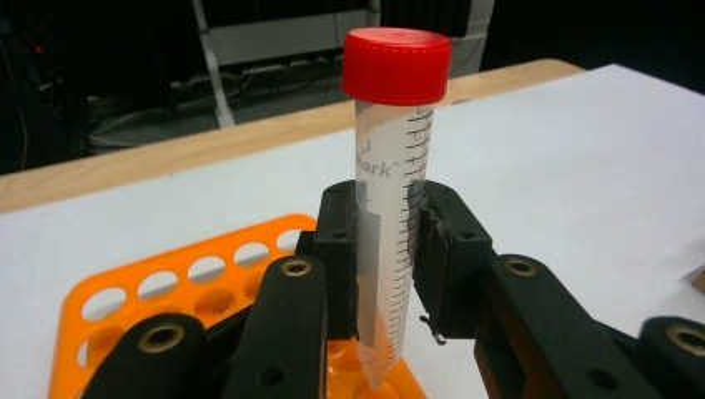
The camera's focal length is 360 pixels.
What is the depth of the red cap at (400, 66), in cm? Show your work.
True size: about 1.8 cm
Endpoints: (343, 61), (447, 71)
Size in pixels = sqrt((447 - 343)^2 + (71 - 61)^2) = 104 px
Depth = focal length * true size / size in pixels = 360 * 1.8 / 104 = 6.2 cm
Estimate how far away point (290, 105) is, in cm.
177.5
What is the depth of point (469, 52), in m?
2.374
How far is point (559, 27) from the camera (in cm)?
112.7
